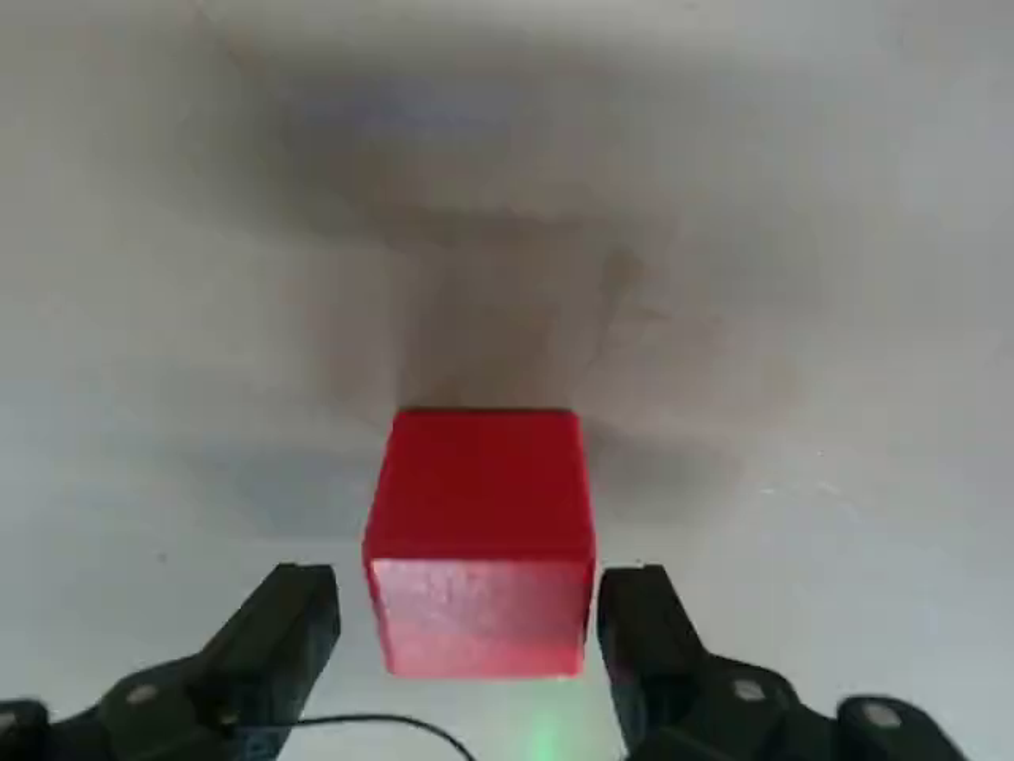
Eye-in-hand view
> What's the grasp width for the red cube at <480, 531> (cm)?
4.8 cm
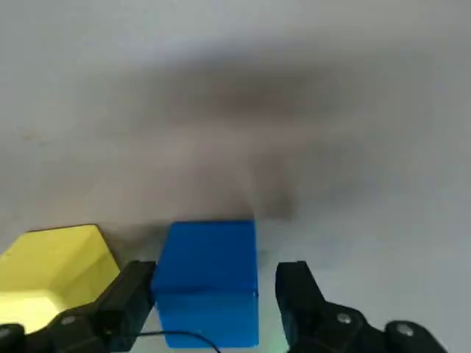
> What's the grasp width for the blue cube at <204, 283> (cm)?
4.6 cm
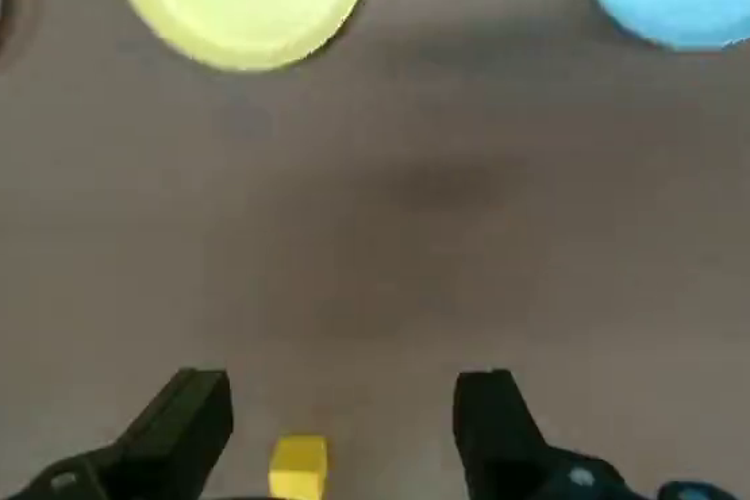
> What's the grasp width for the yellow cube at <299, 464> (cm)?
5.7 cm
